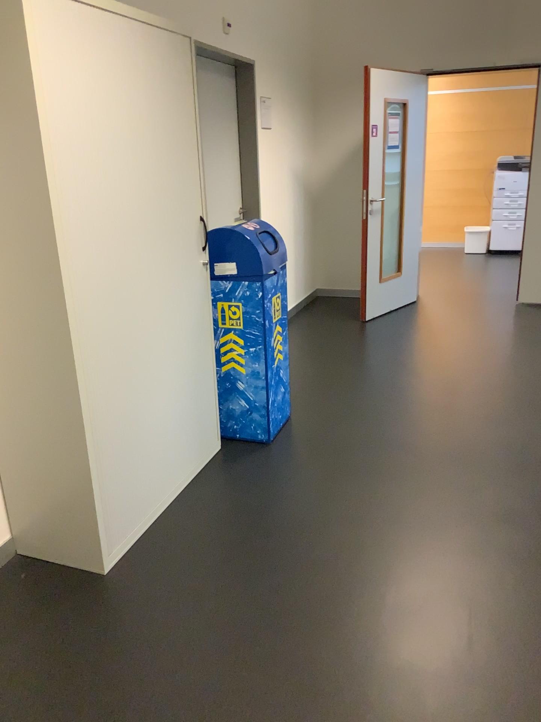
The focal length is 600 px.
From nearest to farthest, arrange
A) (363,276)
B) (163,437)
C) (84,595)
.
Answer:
1. (84,595)
2. (163,437)
3. (363,276)

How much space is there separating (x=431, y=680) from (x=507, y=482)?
117 cm

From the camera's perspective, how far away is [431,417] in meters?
3.28

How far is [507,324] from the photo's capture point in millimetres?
4883

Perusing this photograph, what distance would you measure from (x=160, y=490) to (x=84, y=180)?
4.20ft

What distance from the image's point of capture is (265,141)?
4535mm

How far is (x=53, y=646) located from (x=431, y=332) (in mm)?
3673

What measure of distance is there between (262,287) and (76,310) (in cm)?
124

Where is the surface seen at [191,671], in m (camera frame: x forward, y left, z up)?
(1.72, 0.22, -0.91)

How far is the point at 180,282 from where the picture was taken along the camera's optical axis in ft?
8.20

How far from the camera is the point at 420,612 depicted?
190cm

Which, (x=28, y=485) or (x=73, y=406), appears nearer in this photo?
(x=73, y=406)

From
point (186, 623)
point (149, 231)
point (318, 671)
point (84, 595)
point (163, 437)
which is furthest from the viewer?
point (163, 437)

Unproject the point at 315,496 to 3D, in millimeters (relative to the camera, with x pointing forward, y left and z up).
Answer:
(2578, -199, -617)

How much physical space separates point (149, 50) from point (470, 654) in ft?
7.32

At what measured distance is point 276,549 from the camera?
7.33 feet

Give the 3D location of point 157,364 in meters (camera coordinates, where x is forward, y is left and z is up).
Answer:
(2.38, 0.44, -0.04)

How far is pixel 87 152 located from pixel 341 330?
328 centimetres

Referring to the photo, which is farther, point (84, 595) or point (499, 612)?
point (84, 595)

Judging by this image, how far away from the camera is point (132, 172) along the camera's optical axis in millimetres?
2094

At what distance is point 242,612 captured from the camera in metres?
1.93

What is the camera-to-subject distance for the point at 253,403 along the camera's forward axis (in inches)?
120

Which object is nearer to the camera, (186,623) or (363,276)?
(186,623)
